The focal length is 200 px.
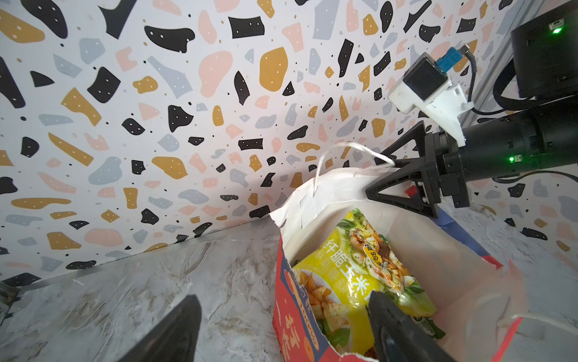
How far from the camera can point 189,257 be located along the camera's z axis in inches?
17.63

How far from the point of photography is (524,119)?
0.19m

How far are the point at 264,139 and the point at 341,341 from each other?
13.34 inches

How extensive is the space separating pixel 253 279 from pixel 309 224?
0.717 ft

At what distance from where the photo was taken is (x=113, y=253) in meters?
0.40

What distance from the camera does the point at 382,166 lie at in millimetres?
283

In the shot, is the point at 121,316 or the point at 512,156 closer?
the point at 512,156

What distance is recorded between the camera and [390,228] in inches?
12.79

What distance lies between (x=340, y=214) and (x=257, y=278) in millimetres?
235

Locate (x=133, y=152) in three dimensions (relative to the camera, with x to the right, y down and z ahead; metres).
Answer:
(-0.253, -0.043, 0.328)

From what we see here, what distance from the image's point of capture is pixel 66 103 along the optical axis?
263 mm

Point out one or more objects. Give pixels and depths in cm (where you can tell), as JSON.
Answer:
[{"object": "red wall", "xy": [290, 313], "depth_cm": 21.1}, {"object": "white cord handle", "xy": [354, 145]}, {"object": "yellow-green packet", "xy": [353, 273], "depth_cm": 23.0}]

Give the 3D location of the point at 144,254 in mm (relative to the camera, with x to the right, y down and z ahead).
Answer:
(-325, 154, 446)

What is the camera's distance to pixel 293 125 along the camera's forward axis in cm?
44.2

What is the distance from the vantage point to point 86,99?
0.884 ft

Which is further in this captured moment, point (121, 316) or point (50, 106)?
point (121, 316)

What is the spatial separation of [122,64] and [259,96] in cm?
19.6

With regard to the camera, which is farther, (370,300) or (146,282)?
(146,282)
